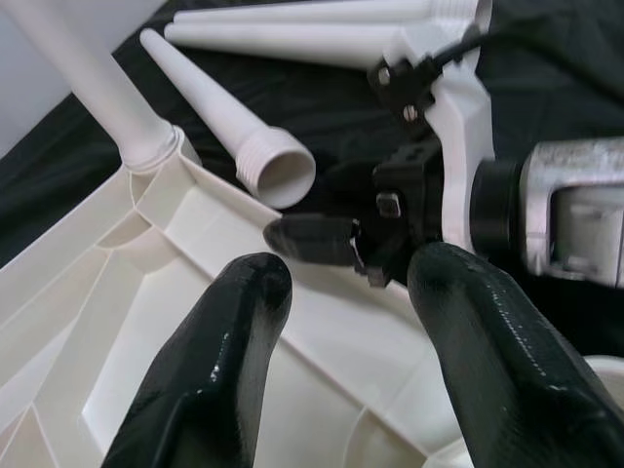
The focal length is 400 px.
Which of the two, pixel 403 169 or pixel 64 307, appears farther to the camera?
pixel 64 307

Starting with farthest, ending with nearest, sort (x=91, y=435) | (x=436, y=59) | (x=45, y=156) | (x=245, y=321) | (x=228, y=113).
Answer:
1. (x=45, y=156)
2. (x=228, y=113)
3. (x=91, y=435)
4. (x=436, y=59)
5. (x=245, y=321)

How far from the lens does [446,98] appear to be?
0.156 meters

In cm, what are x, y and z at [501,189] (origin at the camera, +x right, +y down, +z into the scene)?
(7.4, -1.7, 15.7)

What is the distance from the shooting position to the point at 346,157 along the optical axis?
0.979 ft

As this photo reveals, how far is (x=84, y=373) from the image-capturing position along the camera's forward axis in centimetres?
23.9

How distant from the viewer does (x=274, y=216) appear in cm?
23.8

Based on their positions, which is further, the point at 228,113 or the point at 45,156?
the point at 45,156

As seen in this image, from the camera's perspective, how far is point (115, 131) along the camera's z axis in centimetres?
26.5

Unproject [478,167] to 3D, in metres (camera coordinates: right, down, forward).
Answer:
(0.069, -0.028, 0.167)

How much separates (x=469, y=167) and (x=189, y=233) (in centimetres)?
19.1

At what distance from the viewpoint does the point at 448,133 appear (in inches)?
6.33

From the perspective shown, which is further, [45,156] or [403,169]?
[45,156]

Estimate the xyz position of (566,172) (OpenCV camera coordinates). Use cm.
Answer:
(9.3, -2.2, 14.4)

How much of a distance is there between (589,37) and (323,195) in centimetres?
23.7

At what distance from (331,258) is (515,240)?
81mm

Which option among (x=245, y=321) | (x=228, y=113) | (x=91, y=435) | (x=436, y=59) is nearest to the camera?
(x=245, y=321)

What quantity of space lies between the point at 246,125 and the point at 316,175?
2.50 inches

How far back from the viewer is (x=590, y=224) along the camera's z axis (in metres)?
0.141

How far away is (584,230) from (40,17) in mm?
289

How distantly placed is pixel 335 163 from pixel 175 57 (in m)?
0.252

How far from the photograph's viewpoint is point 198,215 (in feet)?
0.931

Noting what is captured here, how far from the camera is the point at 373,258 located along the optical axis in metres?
0.182
